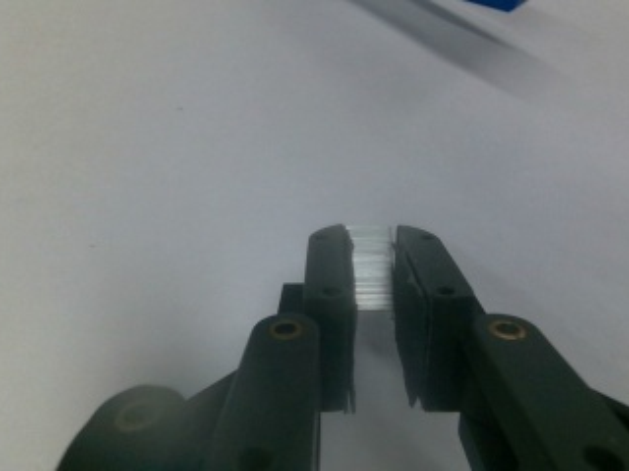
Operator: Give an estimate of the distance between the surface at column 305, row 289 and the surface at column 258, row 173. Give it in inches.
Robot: Around 3.0 in, point to point.
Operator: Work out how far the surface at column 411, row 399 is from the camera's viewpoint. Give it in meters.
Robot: Around 0.105 m.
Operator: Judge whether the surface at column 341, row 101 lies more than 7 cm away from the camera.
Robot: yes
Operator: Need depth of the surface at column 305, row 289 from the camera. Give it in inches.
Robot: 3.2 in, roughly.
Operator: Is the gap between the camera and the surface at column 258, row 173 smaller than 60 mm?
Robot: no
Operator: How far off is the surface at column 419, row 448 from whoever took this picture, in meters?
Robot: I'd say 0.103 m.
